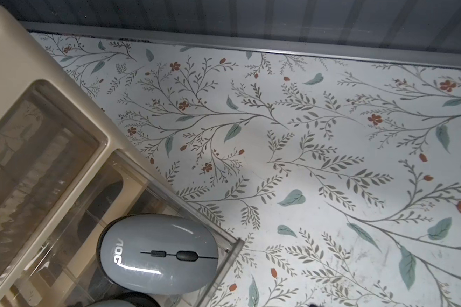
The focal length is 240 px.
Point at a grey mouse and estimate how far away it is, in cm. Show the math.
Location: (156, 251)
Edge pixels: (97, 249), (217, 259)
Size in pixels = √((217 − 97)² + (259 − 249)²) = 120 px
Actual size ≈ 9.7 cm
Distance = focal length × actual size / size in pixels = 240 × 9.7 / 120 = 19.4 cm
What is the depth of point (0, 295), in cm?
15.8
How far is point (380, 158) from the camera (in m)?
0.286
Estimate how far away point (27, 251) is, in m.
0.157
